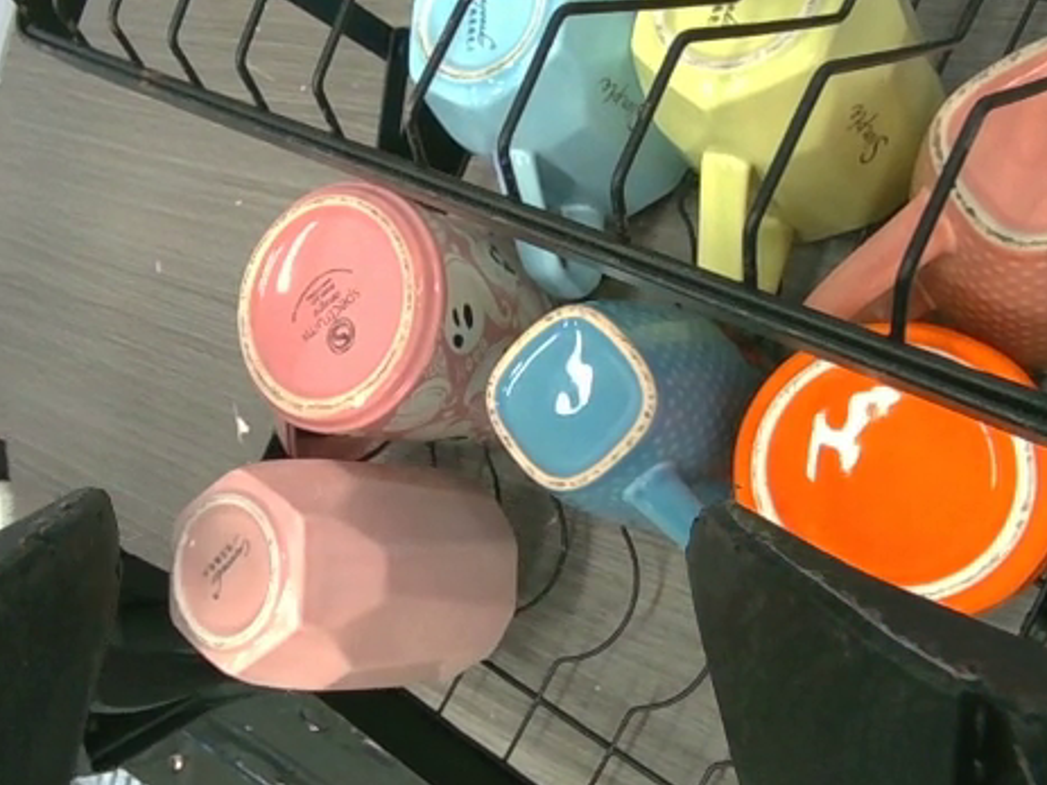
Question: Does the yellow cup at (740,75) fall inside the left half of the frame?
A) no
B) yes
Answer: A

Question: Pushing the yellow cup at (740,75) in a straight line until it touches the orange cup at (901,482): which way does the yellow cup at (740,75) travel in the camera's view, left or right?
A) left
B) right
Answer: B

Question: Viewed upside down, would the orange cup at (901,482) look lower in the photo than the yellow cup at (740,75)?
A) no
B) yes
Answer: A

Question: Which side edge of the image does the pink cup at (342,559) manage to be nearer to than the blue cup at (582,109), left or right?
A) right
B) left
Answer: B

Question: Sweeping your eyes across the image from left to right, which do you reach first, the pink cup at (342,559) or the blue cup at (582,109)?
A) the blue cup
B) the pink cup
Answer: B

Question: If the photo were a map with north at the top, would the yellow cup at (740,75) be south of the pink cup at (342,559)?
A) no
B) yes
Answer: A

